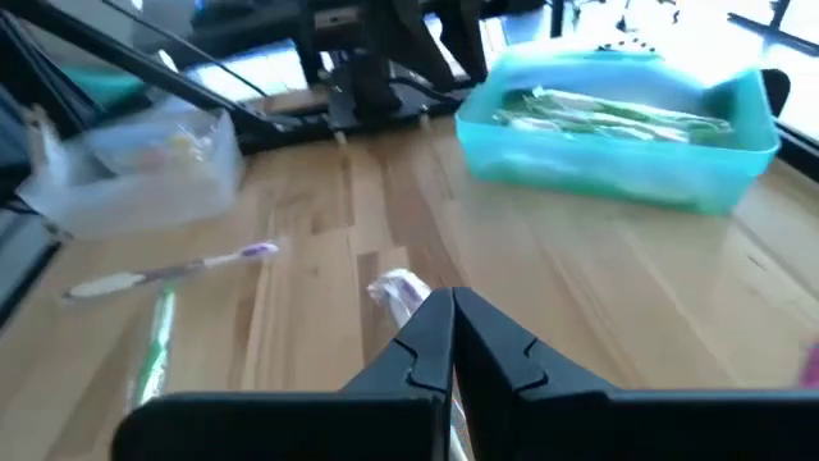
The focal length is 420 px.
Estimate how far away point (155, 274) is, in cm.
38.5
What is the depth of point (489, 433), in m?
0.07
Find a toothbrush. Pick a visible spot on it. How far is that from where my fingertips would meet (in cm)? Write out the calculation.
Where the fingertips would meet: pixel (458, 301), depth ≈ 10.9 cm
Toothbrush: pixel (123, 281), depth ≈ 38.2 cm
Ahead = object depth - fingertip depth = 38.2 - 10.9 = 27.3 cm
Right of the fingertips ≈ -28.4 cm
Down from the fingertips ≈ 2.8 cm
Total distance = √(ahead² + right² + down²) = √(27.3² + (-28.4)² + 2.8²) = 39.5 cm
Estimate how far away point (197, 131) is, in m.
0.47
